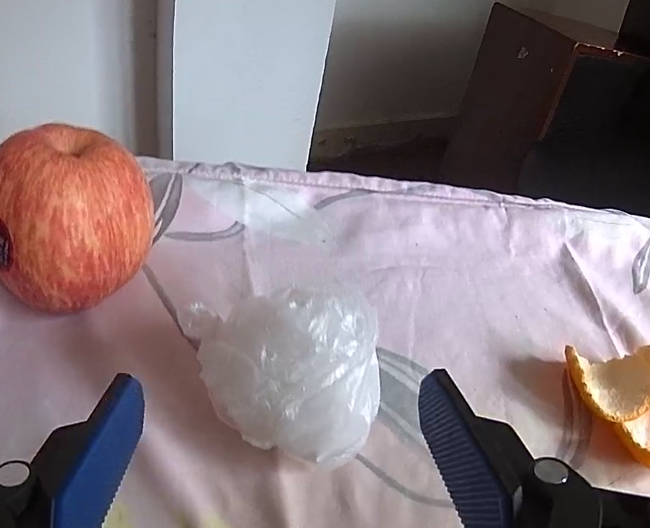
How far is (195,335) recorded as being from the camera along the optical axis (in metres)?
0.20

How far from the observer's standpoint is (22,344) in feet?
0.57

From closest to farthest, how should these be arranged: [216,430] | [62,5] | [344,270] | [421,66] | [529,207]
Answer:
[216,430], [344,270], [529,207], [62,5], [421,66]

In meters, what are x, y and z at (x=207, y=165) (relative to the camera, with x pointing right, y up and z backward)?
(-0.067, 0.057, -0.263)

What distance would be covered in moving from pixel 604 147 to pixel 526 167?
0.22 metres

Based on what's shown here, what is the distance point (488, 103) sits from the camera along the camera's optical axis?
31.80 inches

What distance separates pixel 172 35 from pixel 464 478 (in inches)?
27.11

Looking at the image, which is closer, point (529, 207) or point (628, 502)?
point (628, 502)

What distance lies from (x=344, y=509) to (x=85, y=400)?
10.8cm

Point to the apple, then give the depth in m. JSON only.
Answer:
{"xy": [64, 219], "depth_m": 0.158}

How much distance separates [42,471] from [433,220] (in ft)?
0.81

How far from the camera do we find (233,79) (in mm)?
712

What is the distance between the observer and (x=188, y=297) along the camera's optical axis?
21.5 cm

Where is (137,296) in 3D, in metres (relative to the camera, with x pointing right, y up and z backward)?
(-0.087, -0.015, -0.209)

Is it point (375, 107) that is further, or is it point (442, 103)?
point (442, 103)

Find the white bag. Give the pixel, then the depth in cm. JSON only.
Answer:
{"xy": [296, 374], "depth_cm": 14.7}

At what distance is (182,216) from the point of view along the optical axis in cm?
24.5

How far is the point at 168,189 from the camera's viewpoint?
0.801 ft

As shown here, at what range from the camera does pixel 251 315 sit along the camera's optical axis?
152 millimetres
